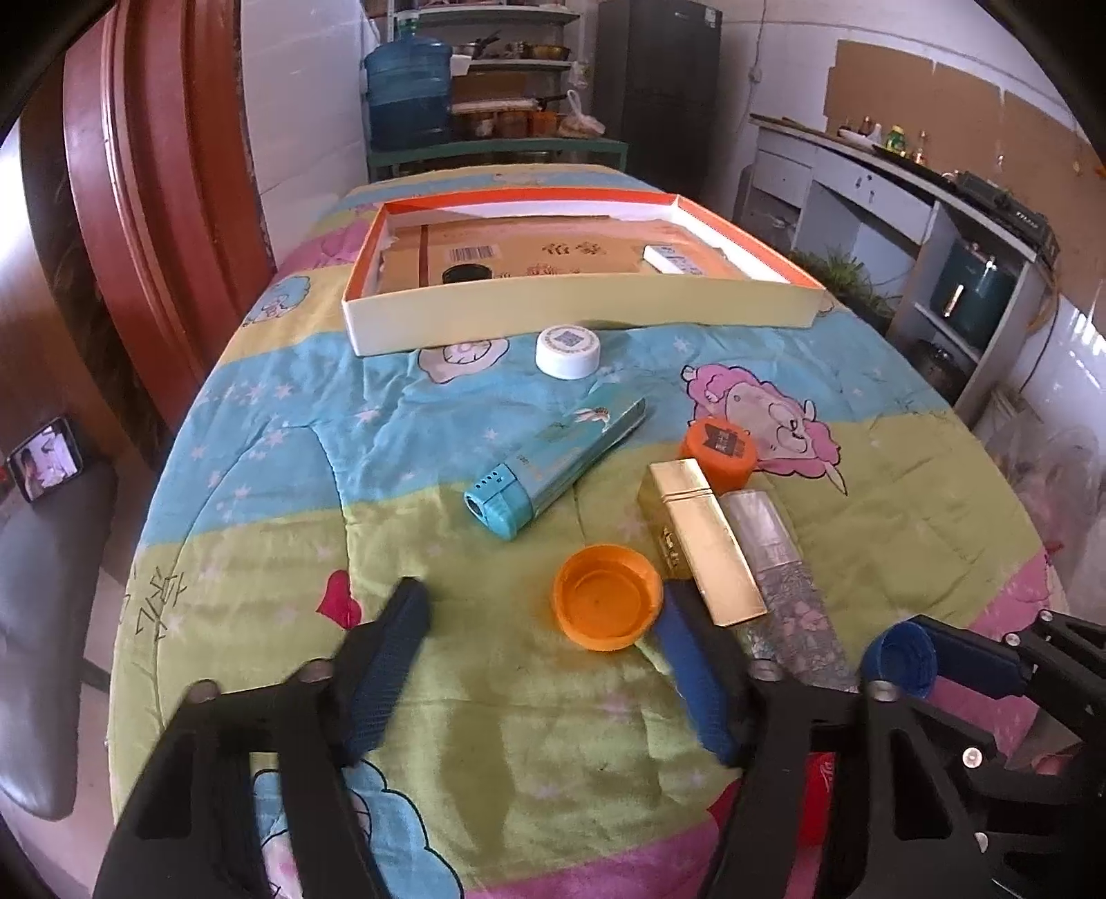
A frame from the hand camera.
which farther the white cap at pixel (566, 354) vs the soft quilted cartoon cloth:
white cap
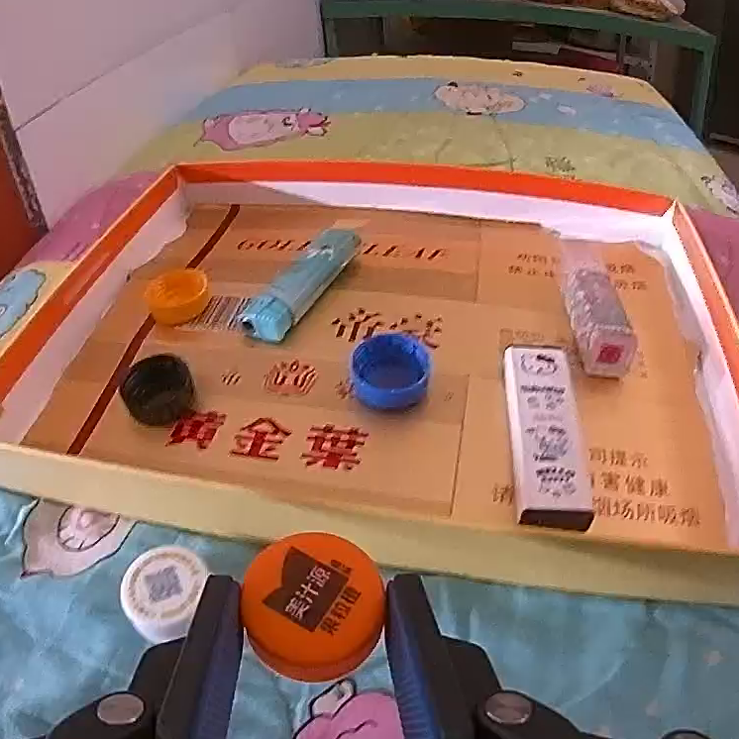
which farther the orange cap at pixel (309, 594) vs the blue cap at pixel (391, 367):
blue cap
